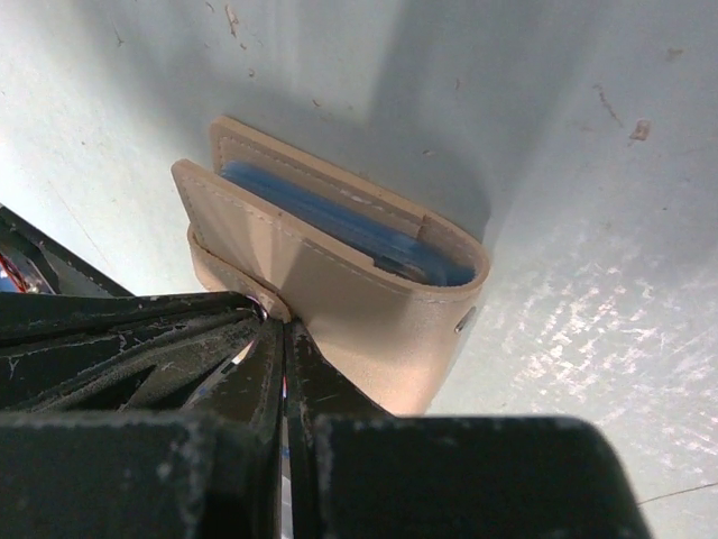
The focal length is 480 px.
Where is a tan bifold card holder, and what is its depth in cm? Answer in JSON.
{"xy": [384, 320], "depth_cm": 11.1}
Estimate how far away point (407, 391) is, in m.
0.130
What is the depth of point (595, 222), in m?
0.080
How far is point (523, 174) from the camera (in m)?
0.082
